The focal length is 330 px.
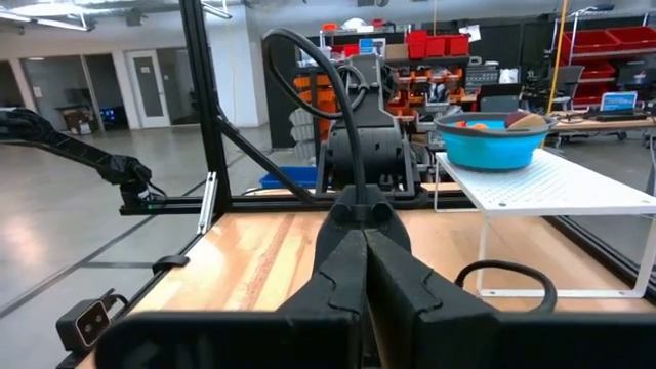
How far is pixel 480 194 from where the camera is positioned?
0.474 metres

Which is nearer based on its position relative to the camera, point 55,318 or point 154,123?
point 55,318

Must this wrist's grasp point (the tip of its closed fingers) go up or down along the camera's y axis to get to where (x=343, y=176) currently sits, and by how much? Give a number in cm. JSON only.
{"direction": "up", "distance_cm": 2.7}

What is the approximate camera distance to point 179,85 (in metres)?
5.094

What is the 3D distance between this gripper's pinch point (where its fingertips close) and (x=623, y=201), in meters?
0.479

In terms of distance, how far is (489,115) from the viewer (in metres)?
0.672

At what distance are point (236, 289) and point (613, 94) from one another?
276.8cm

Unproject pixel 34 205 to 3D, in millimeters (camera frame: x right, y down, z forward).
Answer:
(-3104, 200, 3449)

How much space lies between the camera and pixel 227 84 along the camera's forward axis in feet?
16.568

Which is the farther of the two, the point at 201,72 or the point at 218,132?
the point at 218,132

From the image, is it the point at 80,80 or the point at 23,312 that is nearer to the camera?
the point at 23,312

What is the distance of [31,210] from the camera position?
3.321 metres

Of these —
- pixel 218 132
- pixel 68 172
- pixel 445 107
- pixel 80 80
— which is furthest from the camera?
pixel 80 80

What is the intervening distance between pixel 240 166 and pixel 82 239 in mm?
1843

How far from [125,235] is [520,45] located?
16.150ft

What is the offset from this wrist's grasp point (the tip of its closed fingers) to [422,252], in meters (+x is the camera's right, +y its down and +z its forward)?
(0.156, 0.100, 0.483)

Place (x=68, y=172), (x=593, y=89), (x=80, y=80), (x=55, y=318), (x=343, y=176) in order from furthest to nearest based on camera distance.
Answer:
(x=80, y=80) → (x=68, y=172) → (x=593, y=89) → (x=55, y=318) → (x=343, y=176)

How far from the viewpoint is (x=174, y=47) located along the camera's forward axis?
4952 mm

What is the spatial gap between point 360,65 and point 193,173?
354.4cm

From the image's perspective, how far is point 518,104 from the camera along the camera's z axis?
2.128m

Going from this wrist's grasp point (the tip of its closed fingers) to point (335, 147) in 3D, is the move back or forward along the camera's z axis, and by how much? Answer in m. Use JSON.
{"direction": "forward", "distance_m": 0.190}

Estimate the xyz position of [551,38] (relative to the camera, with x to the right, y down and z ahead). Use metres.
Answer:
(2.836, -1.888, 4.186)

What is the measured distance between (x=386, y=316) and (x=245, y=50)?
543.4cm

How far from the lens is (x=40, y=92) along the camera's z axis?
482.7 centimetres

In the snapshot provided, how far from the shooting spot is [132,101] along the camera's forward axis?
5030mm

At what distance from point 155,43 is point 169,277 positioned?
5.413m

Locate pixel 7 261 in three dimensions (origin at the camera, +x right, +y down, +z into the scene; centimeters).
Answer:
(-228.4, 53.5, 233.3)
